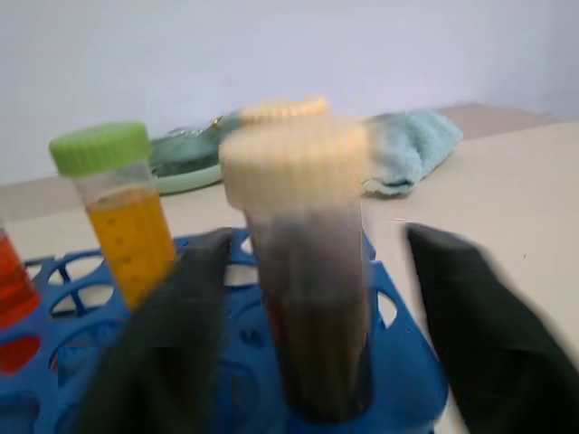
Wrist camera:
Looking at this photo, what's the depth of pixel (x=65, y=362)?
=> Relative to the camera, pixel (x=65, y=362) sits at a depth of 130 mm.
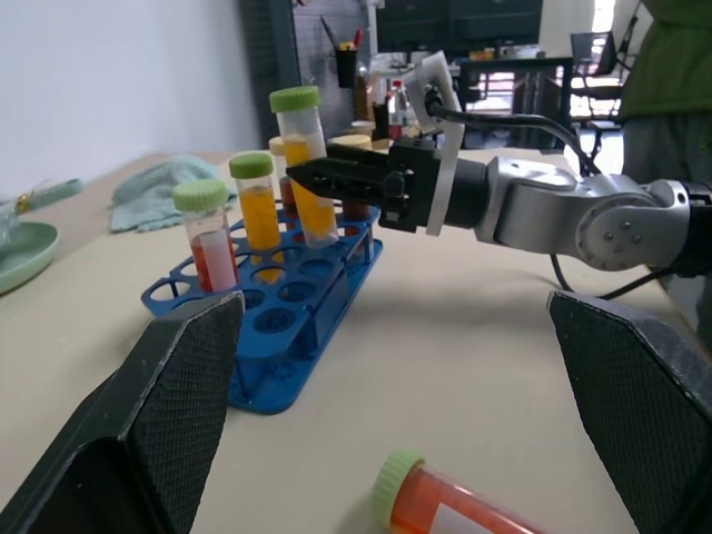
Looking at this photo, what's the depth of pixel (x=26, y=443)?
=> Relative to the camera, pixel (x=26, y=443) sits at a depth of 257 mm.
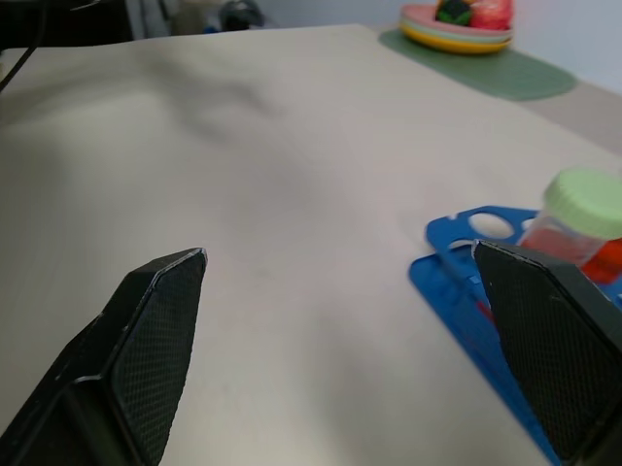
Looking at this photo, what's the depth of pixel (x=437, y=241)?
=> Relative to the camera, pixel (x=437, y=241) sits at a depth of 236 mm.
